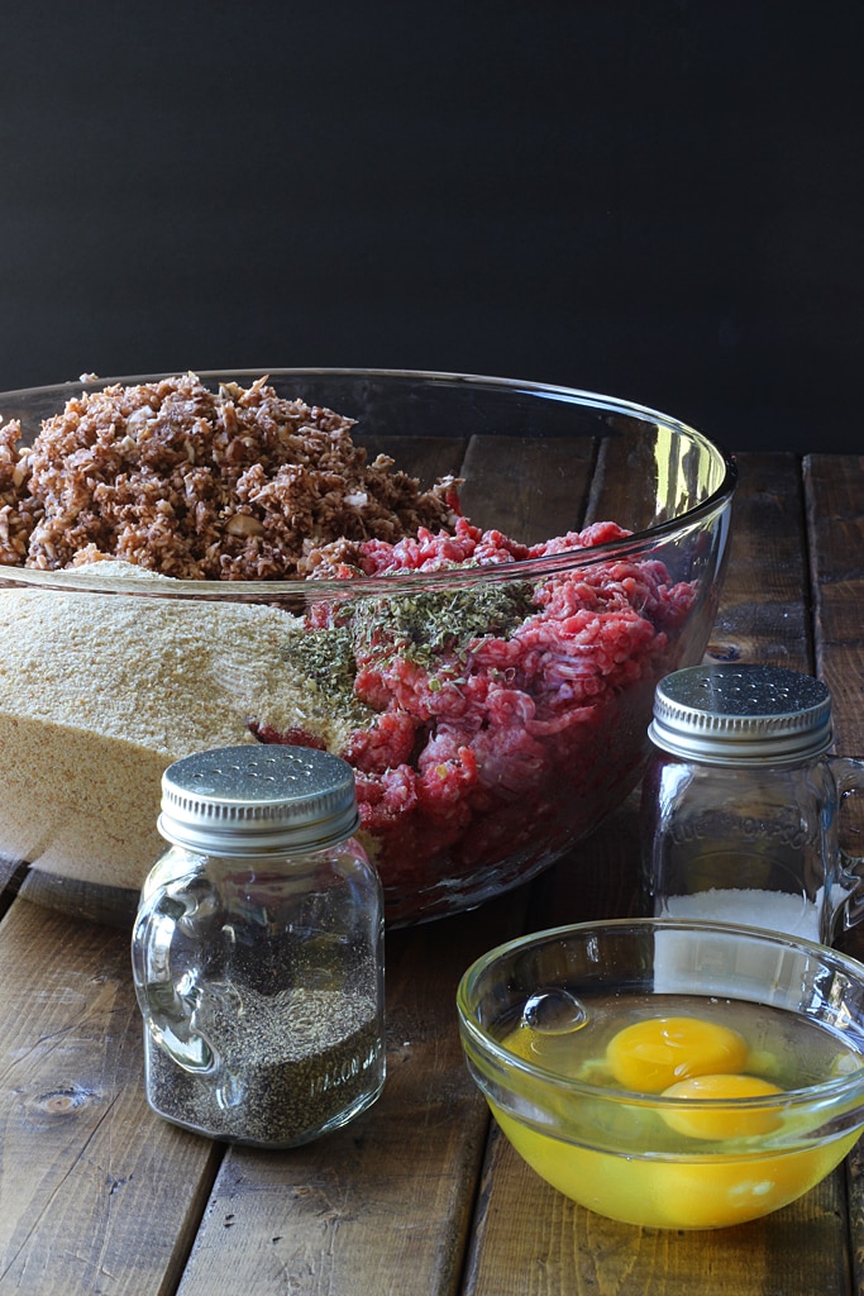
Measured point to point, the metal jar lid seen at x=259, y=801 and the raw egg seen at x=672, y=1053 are 4.4 inches apart.
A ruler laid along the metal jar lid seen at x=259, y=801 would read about 1.7 inches.
